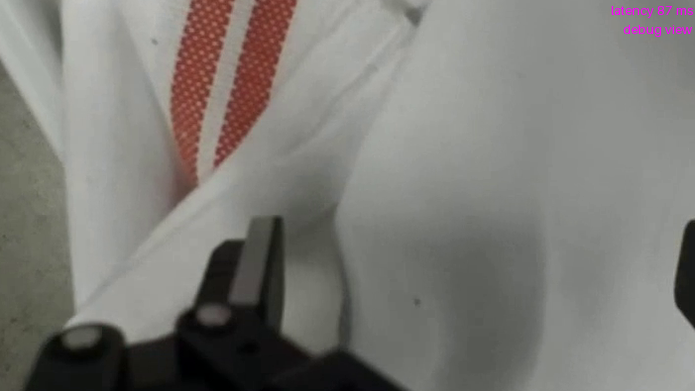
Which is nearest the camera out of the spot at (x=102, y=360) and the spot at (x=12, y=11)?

spot at (x=102, y=360)

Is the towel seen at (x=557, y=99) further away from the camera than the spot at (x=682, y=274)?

yes

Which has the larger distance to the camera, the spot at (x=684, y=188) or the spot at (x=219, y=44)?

spot at (x=684, y=188)

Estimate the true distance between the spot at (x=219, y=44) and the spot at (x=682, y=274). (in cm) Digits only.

11.9

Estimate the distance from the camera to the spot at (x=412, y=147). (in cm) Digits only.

18.1

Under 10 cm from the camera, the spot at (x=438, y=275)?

no

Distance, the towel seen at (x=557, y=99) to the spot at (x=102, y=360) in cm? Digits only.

13.7

